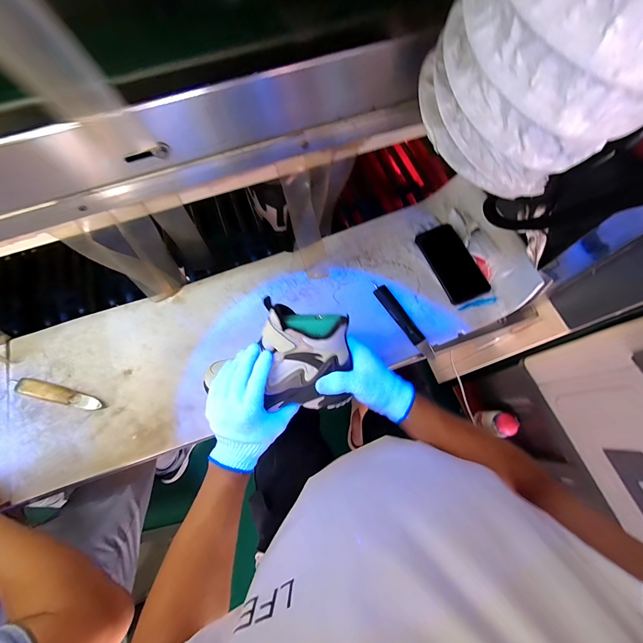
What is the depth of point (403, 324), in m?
0.561
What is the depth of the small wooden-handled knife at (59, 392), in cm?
53.2
